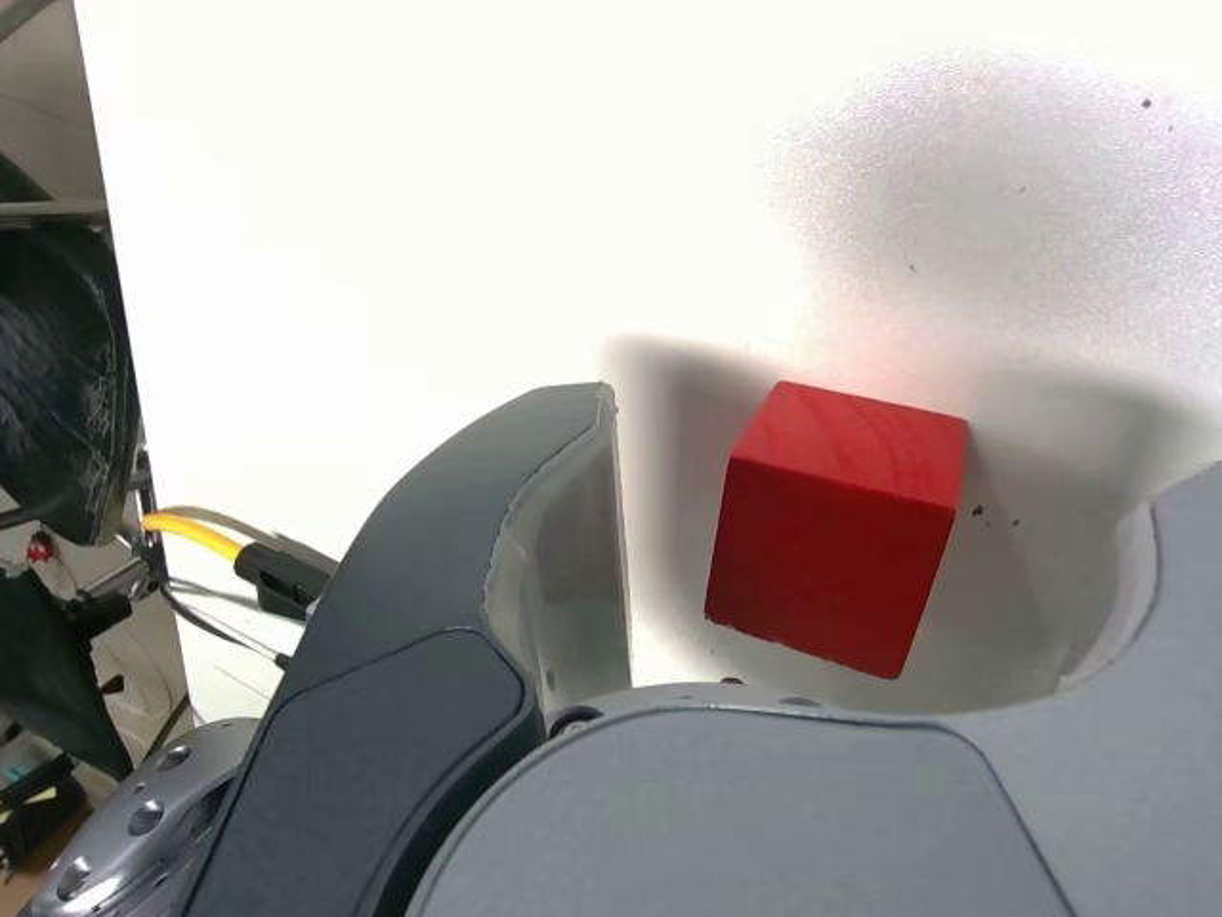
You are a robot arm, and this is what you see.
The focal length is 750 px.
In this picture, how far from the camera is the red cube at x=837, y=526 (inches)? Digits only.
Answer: 5.3
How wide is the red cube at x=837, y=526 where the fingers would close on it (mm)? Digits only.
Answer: 40
